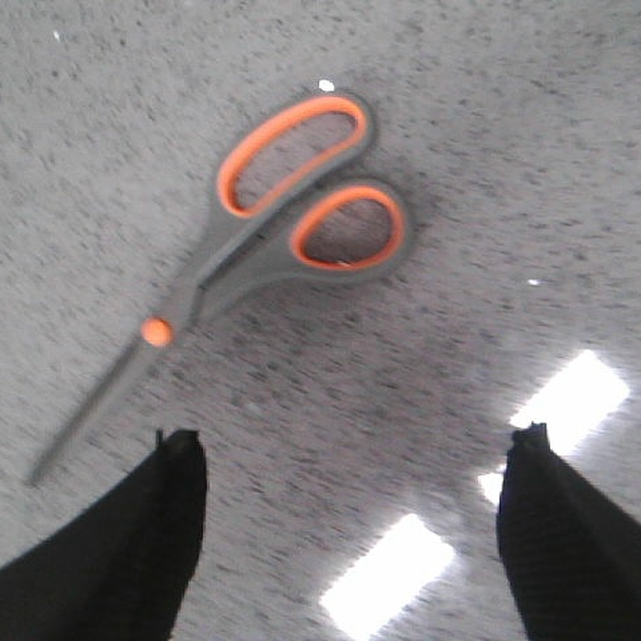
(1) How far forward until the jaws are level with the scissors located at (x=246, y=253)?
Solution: approximately 150 millimetres
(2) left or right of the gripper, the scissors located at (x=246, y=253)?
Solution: left
